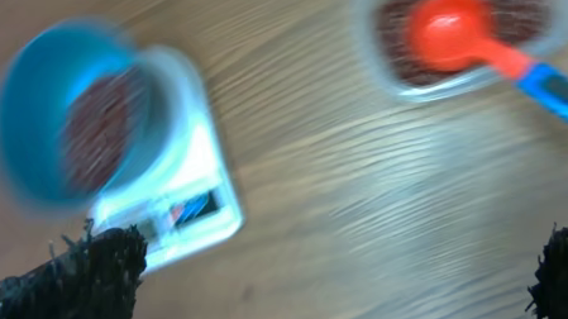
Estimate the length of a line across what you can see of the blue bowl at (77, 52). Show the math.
Actual size: about 16.9 cm
Opposite edges: (31, 199), (85, 18)
Size in pixels = sqrt((85 - 31)^2 + (199 - 18)^2) = 189 px
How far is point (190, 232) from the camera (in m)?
0.406
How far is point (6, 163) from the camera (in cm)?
37.2
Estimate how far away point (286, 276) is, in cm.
39.1
